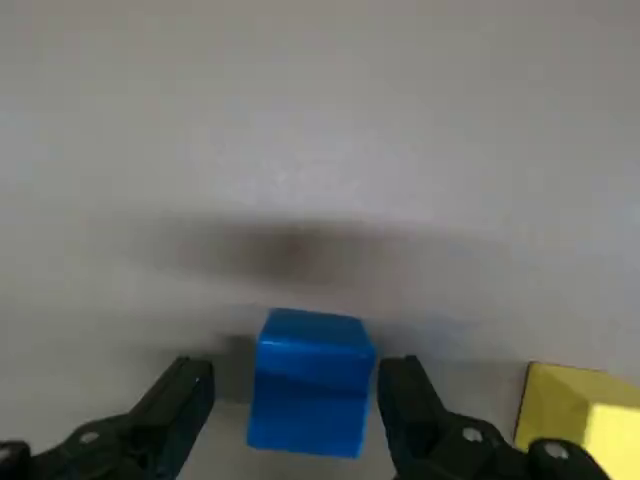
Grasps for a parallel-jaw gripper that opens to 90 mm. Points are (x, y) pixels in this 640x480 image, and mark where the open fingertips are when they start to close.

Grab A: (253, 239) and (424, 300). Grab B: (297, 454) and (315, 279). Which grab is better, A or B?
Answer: B

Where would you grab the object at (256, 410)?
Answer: [[236, 360], [382, 377]]

